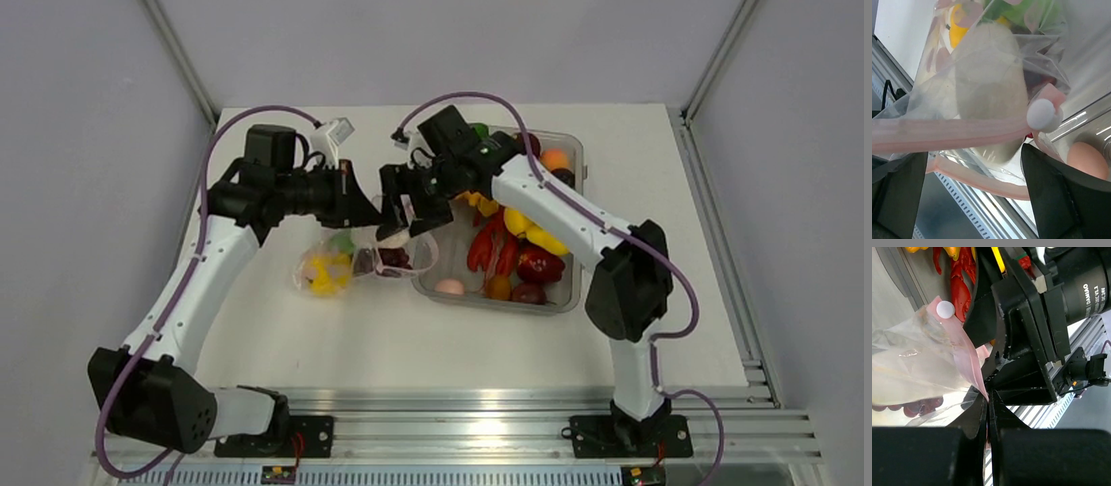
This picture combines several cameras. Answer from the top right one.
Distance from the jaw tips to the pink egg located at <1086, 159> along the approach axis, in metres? 0.039 m
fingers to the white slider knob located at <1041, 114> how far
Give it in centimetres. 6.1 cm
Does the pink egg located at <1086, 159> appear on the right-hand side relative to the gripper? Yes
